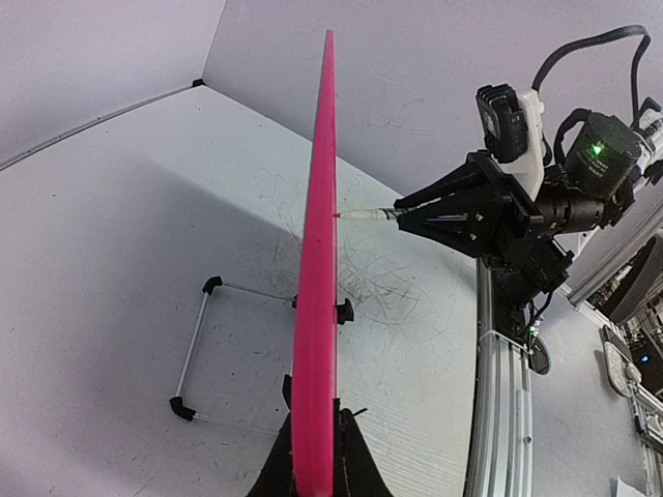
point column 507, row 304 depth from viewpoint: 56 cm
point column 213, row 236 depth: 43 cm
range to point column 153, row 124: 55 cm
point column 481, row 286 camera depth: 60 cm
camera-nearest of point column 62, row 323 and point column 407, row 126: point column 62, row 323
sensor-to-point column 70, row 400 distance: 23 cm
